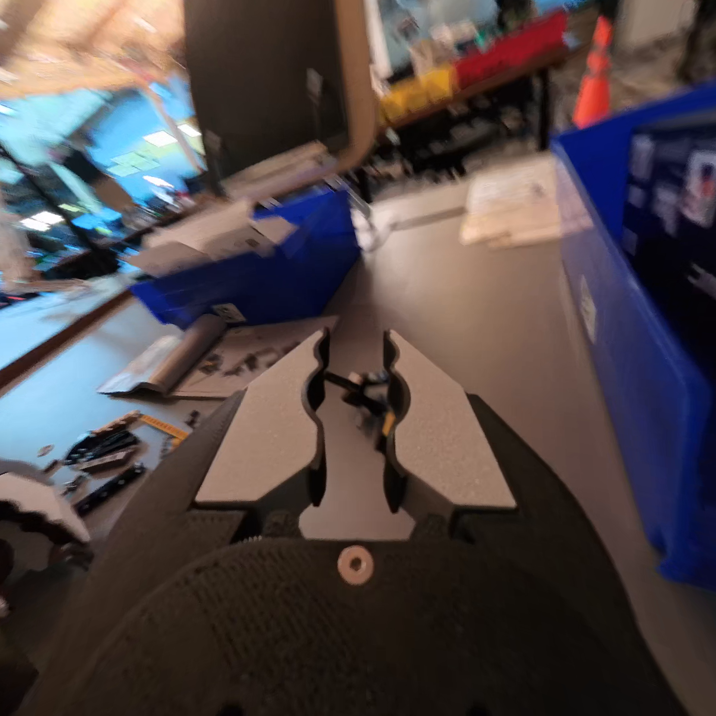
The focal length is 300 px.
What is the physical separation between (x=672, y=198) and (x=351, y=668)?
269 mm

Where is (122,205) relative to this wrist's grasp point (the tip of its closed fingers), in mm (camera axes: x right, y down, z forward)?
(-1929, -1234, 2309)

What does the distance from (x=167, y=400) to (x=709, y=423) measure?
1.382ft

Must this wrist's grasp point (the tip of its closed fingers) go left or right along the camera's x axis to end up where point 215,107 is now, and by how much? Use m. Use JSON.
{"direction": "left", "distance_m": 0.221}

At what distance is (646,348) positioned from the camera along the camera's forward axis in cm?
9.0

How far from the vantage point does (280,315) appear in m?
0.384

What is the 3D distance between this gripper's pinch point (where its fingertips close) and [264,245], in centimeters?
21.9

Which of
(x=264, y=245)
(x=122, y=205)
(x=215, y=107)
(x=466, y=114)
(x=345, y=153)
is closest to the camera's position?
(x=264, y=245)

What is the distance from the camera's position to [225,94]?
17.71 inches

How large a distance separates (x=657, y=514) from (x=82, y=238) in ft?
6.779

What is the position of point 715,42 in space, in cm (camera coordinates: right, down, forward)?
(332.8, -294.2, 280.0)

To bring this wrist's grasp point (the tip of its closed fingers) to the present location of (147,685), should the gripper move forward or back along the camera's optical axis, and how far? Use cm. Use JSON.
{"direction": "back", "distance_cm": 11.4}

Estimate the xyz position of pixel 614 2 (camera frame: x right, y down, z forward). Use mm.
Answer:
(3689, -5108, 4316)

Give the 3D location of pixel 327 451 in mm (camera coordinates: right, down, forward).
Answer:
(-22, 68, 218)

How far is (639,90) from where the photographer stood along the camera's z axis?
302.1 cm

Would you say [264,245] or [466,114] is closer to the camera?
[264,245]

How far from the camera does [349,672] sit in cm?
3.9

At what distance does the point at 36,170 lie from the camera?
4587 millimetres

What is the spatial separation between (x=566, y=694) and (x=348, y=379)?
0.646ft

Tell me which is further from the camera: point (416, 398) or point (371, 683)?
point (416, 398)

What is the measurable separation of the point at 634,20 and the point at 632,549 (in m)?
7.648

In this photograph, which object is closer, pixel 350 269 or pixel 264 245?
pixel 264 245

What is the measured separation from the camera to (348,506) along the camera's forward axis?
0.182 m

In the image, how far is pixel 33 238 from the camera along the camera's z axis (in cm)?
365.7

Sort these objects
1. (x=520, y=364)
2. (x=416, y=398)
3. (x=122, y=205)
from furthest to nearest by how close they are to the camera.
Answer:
(x=122, y=205) > (x=520, y=364) > (x=416, y=398)

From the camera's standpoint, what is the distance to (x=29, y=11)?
3.846m
